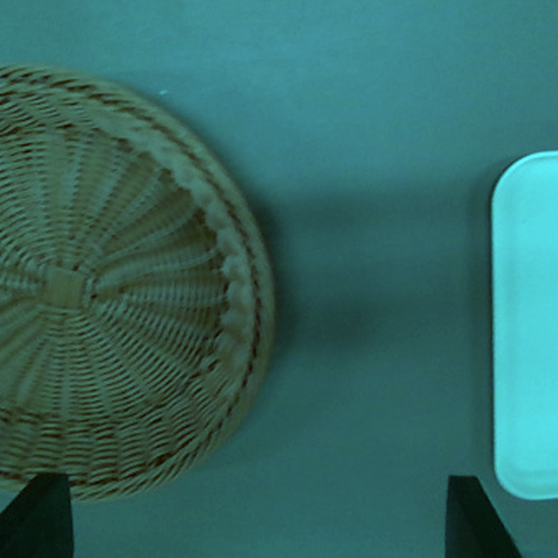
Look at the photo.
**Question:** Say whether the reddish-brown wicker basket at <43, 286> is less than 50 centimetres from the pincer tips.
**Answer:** Yes.

